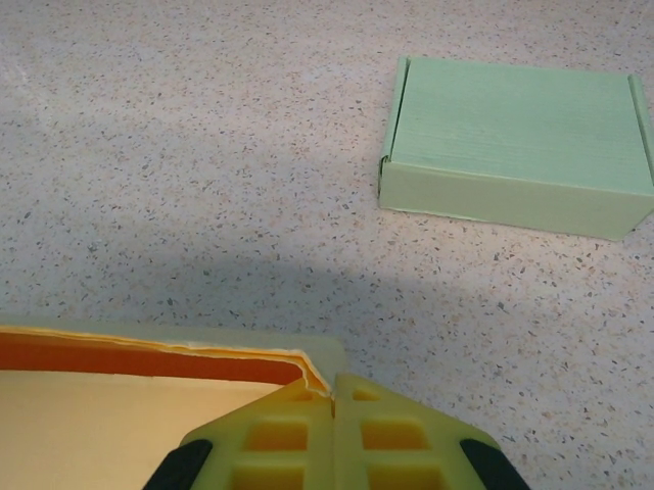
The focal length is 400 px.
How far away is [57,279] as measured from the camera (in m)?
0.248

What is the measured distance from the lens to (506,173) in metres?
0.219

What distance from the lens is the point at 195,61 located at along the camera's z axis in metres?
0.362

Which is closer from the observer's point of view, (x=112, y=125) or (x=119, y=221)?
(x=119, y=221)

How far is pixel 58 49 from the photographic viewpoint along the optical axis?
15.26 inches

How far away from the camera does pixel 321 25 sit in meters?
0.382

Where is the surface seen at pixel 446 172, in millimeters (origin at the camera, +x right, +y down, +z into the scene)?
(66, -43, 224)

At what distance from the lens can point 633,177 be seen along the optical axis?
0.695 ft

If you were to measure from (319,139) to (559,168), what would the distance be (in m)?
0.161

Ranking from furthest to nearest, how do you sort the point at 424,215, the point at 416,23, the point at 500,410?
the point at 416,23 → the point at 424,215 → the point at 500,410

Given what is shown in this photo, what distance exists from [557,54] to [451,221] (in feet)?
0.679

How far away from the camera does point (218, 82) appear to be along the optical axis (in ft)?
1.128

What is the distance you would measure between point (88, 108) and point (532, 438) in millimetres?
395

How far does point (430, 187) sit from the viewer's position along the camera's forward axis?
0.235m

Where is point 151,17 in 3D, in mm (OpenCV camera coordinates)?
(-182, -239, 409)

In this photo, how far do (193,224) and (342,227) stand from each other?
0.099 m

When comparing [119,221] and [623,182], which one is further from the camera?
[119,221]

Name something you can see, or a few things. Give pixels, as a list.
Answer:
- paper box (132, 408)
